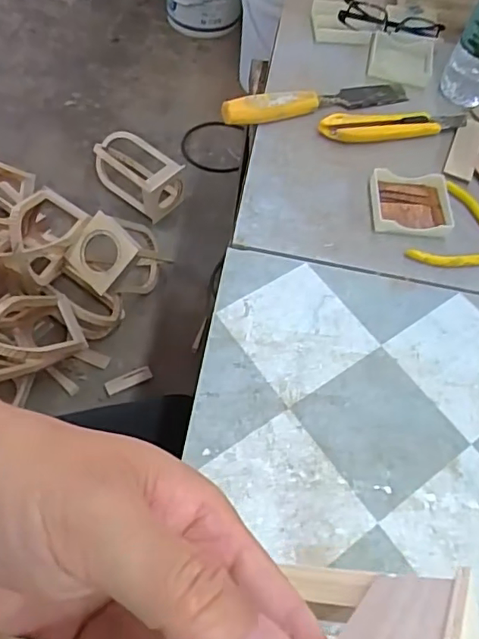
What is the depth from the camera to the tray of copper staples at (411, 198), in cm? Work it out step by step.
Edge pixels: (370, 202), (450, 203)
Real size parallel to the image plane: about 8.3 cm
Size in pixels = sqrt((450 - 370)^2 + (203 - 202)^2) = 80 px
Focal length: about 550 px
Depth = focal length * real size / size in pixels = 550 * 8.3 / 80 = 57.1 cm
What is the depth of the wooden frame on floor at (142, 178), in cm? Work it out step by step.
Edge pixels: (95, 143), (177, 205)
Real size parallel to the image plane: about 27.6 cm
Size in pixels = sqrt((177 - 95)^2 + (205 - 143)^2) = 103 px
Depth = focal length * real size / size in pixels = 550 * 27.6 / 103 = 147.4 cm
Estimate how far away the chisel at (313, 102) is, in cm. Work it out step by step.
Edge pixels: (221, 114), (404, 88)
Real size parallel to the image plane: about 21.1 cm
Size in pixels = sqrt((404 - 221)^2 + (114 - 88)^2) = 185 px
Depth = focal length * real size / size in pixels = 550 * 21.1 / 185 = 62.7 cm
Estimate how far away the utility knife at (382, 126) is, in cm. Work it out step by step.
Edge pixels: (318, 125), (464, 125)
Real size parallel to the image plane: about 16.5 cm
Size in pixels = 464 - 318 = 146 px
Depth = focal length * real size / size in pixels = 550 * 16.5 / 146 = 62.2 cm
